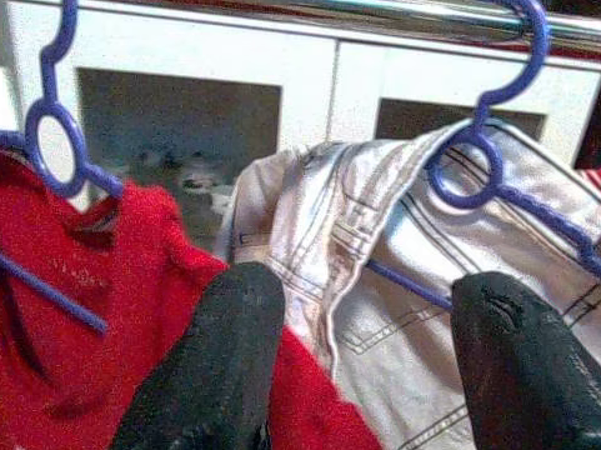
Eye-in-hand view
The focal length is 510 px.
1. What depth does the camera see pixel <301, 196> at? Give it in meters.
I'd say 0.309m.
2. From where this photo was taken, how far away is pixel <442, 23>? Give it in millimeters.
Roughly 230mm.
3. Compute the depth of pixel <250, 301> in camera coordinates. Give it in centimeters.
8.5cm or so.
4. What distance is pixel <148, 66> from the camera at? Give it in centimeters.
Somewhere near 62.8cm.
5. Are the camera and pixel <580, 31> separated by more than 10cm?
yep
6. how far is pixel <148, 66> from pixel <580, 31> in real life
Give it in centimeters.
Looks like 50.8cm.
